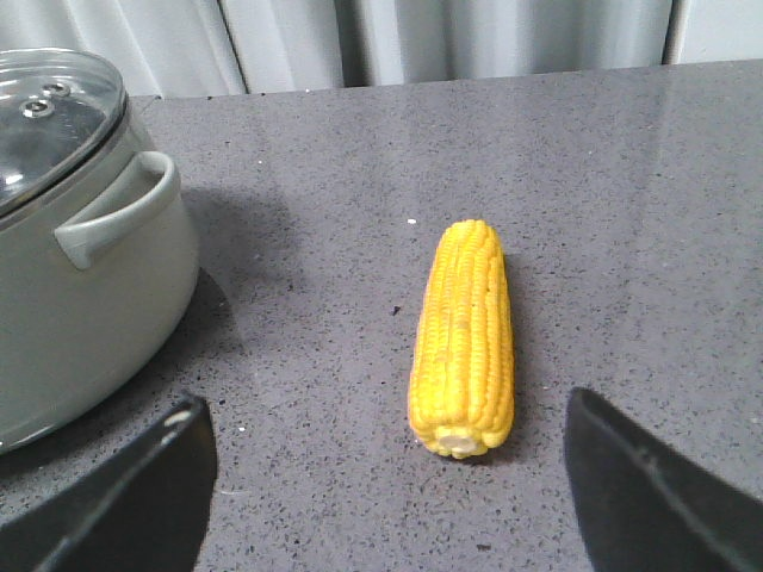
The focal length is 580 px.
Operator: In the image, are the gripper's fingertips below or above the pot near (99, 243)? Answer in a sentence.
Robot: The gripper's fingertips appear below the pot near (99, 243) in the image.
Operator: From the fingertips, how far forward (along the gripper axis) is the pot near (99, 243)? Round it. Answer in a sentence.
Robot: Counting only the direction the gripper points, the pot is ahead of the jaw tips by 7 inches.
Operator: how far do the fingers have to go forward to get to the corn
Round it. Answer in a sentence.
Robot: Along the tool axis, the corn sits beyond the tool tip by 6 inches.
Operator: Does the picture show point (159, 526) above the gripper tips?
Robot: No.
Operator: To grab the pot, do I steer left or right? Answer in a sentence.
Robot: With the gripper as reference, the pot sits to the left.
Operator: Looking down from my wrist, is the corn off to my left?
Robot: No
